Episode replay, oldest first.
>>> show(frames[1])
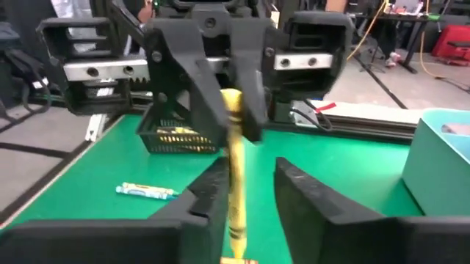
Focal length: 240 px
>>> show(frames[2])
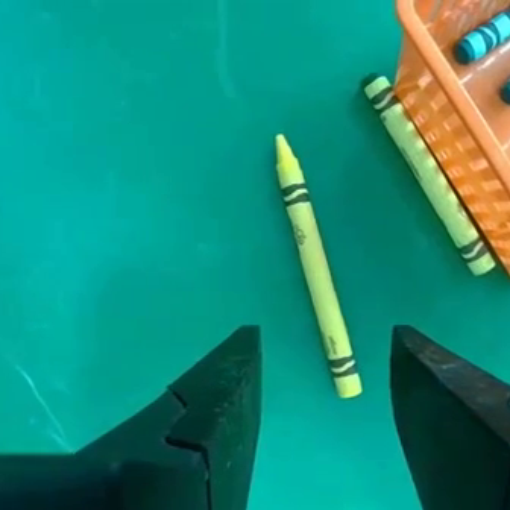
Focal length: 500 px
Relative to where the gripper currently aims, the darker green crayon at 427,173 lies 3.7 centimetres right and 2.7 centimetres up.
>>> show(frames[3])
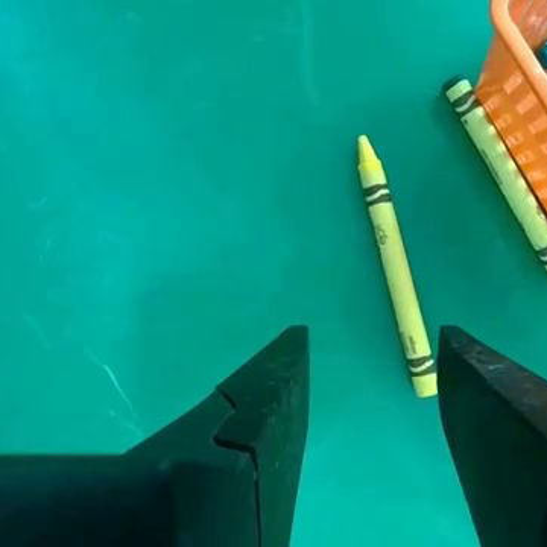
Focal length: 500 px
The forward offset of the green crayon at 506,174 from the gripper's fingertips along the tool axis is 7.6 centimetres.
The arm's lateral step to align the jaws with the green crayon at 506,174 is 4.9 centimetres right.
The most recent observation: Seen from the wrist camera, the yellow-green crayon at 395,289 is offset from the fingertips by 1.0 centimetres right.
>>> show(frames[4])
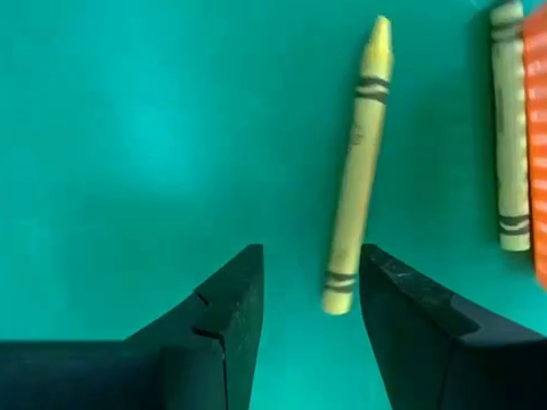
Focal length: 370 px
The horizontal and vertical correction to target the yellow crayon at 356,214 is 1.2 centimetres right and 1.1 centimetres up.
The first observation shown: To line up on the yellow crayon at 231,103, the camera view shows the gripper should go up.
